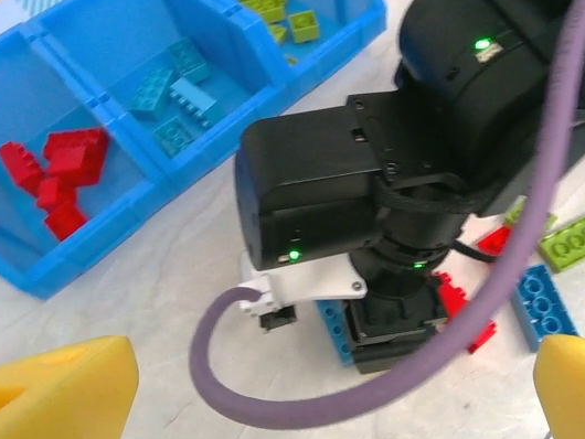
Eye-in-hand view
1. A pointer held at the small red block seen at column 66, row 218 should indicate the small blue brick seen at column 540, row 309. Which way in the image does it aim horizontally, right or left?
right
2. Would a rightward swipe starting at the small blue brick seen at column 540, row 309, as seen by the camera, head toward the small red block seen at column 66, row 218?
no
